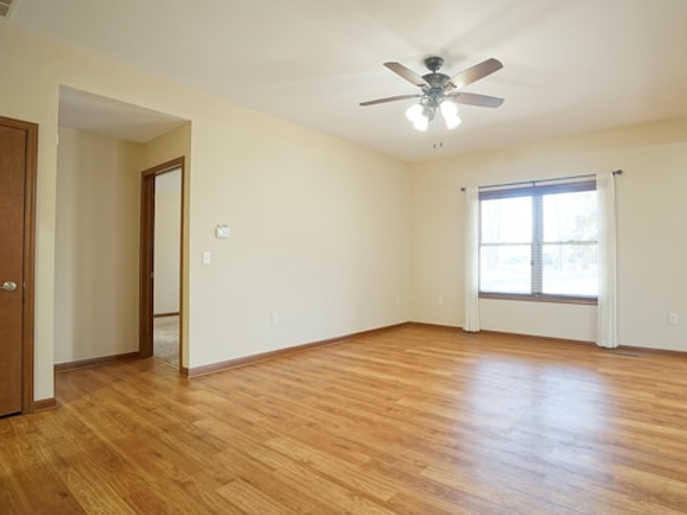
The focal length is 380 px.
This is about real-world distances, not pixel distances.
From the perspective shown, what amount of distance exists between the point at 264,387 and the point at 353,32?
307 cm

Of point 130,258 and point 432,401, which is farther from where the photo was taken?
point 130,258

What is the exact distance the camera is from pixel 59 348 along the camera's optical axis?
4.39 meters

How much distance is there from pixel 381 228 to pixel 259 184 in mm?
2341

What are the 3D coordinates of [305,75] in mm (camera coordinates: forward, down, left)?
(3507, -1670, 326)

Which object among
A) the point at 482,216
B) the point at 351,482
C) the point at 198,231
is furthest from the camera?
the point at 482,216

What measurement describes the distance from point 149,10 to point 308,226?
278 centimetres

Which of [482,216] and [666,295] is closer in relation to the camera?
[666,295]

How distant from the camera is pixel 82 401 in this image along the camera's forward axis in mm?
3378

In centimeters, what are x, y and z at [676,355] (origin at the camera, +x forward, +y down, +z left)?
(412, 118, -400)

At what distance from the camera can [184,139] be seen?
13.4ft

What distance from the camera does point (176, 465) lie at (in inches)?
89.4

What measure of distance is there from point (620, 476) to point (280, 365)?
3241 millimetres

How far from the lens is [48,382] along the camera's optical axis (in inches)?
127

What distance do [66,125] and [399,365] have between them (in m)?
4.43

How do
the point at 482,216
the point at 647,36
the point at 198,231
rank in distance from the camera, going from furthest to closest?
1. the point at 482,216
2. the point at 198,231
3. the point at 647,36

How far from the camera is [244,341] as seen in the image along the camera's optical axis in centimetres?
433

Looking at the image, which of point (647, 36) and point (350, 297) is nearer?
point (647, 36)

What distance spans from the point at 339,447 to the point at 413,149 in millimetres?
4669

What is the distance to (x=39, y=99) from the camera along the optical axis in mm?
3175

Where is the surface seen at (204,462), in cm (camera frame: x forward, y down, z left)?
(229, 119, 79)

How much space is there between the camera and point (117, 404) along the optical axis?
10.8ft

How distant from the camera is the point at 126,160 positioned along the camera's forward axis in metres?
4.85
